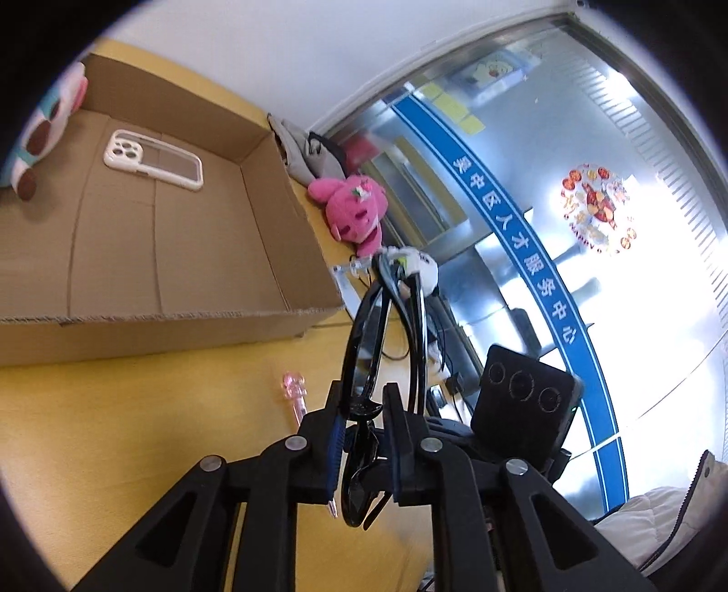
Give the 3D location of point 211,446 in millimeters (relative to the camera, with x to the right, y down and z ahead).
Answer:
(-122, 104, 180)

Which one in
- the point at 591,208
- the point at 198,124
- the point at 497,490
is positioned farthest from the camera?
the point at 591,208

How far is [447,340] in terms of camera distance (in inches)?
32.14

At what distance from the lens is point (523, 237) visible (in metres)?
0.712

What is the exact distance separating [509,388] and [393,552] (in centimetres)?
25.6

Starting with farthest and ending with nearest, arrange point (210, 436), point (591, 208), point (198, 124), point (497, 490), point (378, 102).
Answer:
point (378, 102) > point (591, 208) > point (198, 124) > point (210, 436) > point (497, 490)

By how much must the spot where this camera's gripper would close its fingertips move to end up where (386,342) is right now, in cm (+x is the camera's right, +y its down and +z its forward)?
(4.1, 1.9, 42.4)

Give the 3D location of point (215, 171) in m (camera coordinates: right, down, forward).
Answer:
(-0.231, -0.221, 0.344)

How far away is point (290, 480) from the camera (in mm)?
64

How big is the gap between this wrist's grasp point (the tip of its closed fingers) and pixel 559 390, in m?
0.135

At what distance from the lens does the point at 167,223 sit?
23.2cm

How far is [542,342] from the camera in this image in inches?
28.00

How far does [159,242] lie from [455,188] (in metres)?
0.832

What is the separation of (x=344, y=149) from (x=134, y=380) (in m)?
1.103

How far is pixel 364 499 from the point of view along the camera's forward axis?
11.5 cm

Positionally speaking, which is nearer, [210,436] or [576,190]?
[210,436]

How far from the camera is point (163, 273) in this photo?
20.9 cm

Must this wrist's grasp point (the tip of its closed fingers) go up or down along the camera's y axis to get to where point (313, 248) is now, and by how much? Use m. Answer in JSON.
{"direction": "up", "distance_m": 0.115}

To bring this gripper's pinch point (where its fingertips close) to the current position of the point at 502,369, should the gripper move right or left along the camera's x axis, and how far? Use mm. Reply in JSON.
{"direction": "right", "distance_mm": 108}

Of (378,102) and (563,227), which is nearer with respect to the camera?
(563,227)

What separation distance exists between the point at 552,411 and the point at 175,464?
269 millimetres

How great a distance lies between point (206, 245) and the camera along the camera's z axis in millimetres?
274

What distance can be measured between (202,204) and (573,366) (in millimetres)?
948

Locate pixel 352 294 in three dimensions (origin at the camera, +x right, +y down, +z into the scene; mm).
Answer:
(-26, -40, 523)

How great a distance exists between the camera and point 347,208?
573mm

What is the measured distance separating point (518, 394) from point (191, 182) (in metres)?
0.415

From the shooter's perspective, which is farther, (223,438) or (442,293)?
(442,293)
